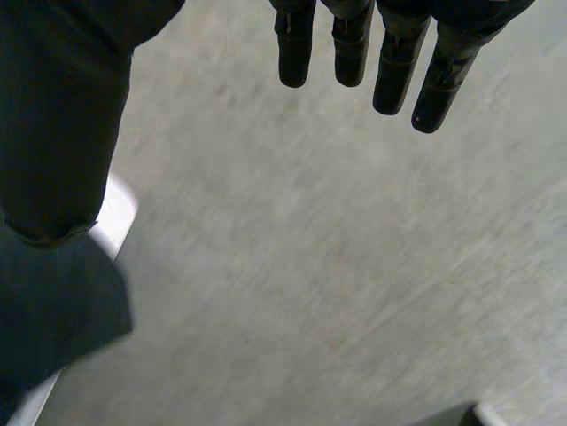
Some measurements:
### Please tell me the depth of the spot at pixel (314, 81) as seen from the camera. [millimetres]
515 mm

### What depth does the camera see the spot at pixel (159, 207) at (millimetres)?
563 mm

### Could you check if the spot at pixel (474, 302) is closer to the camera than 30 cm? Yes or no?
No

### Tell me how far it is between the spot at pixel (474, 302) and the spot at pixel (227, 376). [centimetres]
56.8 cm

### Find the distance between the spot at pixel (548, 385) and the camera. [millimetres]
962 mm

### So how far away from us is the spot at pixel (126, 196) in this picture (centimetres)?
52.1 cm

